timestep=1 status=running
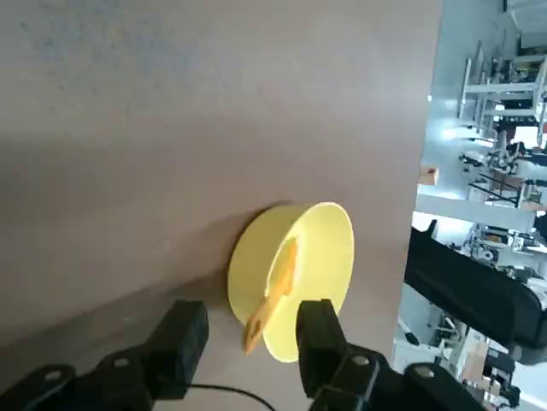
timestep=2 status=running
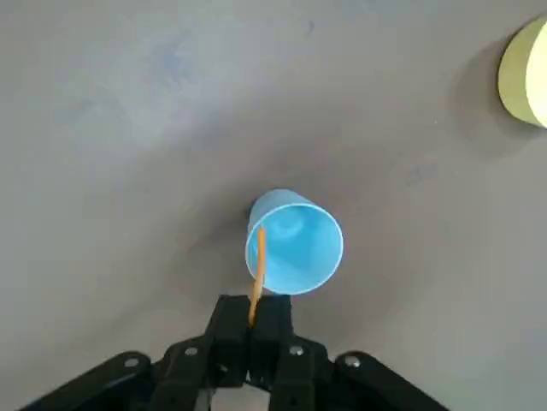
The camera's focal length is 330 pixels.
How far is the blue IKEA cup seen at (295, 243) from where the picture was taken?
0.321 m
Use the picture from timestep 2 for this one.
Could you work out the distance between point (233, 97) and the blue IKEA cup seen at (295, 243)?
0.146 m
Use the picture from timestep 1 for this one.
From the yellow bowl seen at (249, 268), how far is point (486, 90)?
4.740 m
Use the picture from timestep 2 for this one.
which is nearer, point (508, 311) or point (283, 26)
Point (283, 26)
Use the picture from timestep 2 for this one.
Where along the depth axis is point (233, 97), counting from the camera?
0.289 m
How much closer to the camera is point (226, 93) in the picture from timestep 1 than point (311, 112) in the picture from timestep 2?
0.103 m
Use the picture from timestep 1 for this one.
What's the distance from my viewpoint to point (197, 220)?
0.204 m
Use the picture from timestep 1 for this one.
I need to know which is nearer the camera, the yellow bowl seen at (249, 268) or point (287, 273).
The yellow bowl seen at (249, 268)
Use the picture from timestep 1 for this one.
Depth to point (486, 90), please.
3.933 m
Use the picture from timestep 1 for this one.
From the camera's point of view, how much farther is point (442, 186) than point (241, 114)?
3.602 m
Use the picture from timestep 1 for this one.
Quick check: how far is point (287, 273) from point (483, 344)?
2.477 m
